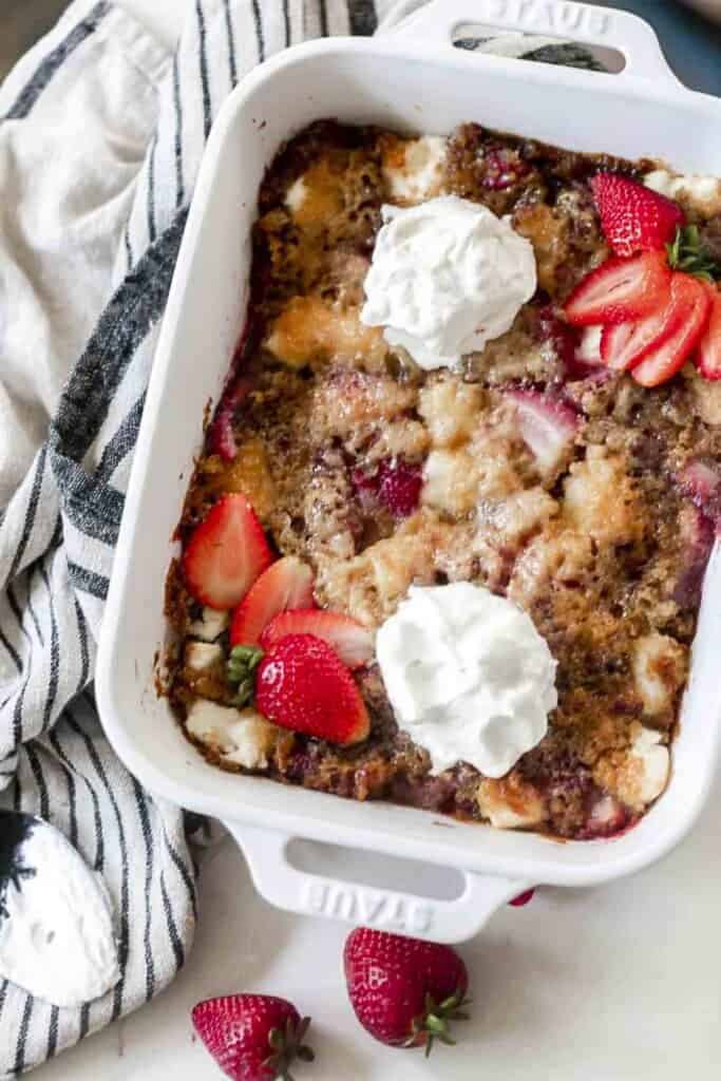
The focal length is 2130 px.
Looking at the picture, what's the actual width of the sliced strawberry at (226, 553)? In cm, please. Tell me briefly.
Measured across, the sliced strawberry at (226, 553) comes to 2.8cm.

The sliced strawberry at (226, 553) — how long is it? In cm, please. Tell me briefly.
Taking its longest dimension, the sliced strawberry at (226, 553) measures about 3.9cm.

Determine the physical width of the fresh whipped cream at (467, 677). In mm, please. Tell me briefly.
The true width of the fresh whipped cream at (467, 677) is 65mm.

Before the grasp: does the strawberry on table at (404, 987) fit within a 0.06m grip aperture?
Yes

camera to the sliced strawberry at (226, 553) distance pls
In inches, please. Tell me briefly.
The camera is separated from the sliced strawberry at (226, 553) by 28.2in.

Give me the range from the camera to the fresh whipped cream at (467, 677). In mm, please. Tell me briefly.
Seen from the camera, the fresh whipped cream at (467, 677) lies at a depth of 682mm.

